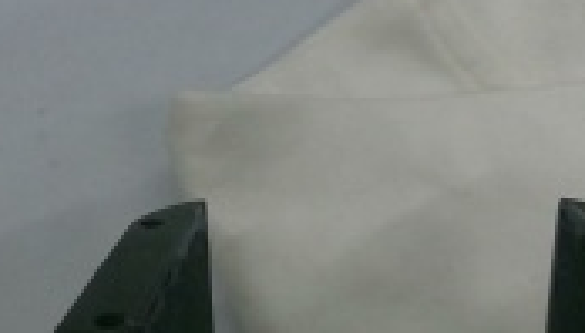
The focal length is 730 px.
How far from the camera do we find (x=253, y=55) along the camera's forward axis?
0.15m

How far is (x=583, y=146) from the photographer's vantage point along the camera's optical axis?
0.14 m

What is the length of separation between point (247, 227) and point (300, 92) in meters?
0.04

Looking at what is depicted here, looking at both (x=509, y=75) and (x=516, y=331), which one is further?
(x=509, y=75)

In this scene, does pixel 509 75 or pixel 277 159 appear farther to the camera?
pixel 509 75

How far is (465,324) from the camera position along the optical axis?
115 millimetres

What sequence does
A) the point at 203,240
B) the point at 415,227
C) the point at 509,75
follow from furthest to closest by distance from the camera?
the point at 509,75 > the point at 415,227 > the point at 203,240

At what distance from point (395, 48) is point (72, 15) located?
0.213 ft

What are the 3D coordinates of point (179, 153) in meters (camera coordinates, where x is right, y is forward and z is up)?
(-0.020, 0.135, 0.002)

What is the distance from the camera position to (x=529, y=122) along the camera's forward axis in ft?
0.46

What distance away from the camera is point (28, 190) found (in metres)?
0.14

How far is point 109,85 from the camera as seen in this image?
14.4 centimetres

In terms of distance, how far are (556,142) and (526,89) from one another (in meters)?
0.01

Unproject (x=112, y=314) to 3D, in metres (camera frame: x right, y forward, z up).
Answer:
(-0.017, 0.071, -0.014)

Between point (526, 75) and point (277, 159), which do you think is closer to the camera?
point (277, 159)

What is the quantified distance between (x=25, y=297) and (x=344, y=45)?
76 mm

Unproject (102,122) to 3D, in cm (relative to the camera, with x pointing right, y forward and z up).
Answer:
(-3.6, 14.1, 0.8)

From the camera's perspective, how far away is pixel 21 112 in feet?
0.46

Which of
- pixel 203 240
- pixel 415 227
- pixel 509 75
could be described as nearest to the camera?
pixel 203 240

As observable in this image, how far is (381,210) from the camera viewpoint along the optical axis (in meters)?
0.12

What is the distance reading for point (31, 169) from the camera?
136 millimetres
